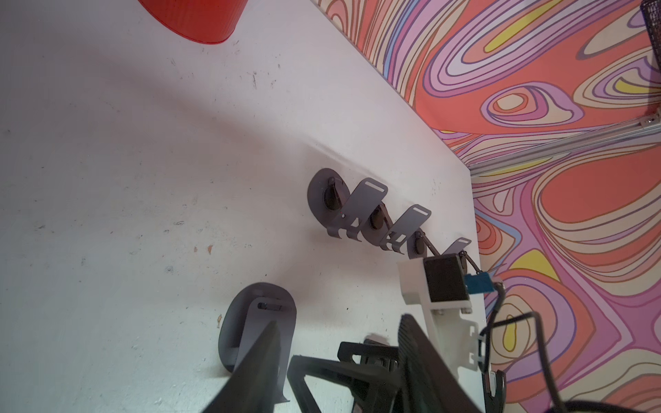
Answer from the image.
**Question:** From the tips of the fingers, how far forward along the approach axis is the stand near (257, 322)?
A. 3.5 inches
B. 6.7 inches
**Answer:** A

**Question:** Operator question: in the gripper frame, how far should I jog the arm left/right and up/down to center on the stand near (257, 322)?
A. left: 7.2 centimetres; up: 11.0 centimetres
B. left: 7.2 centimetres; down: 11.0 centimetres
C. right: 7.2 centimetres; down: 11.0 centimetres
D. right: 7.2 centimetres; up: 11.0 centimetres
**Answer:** B

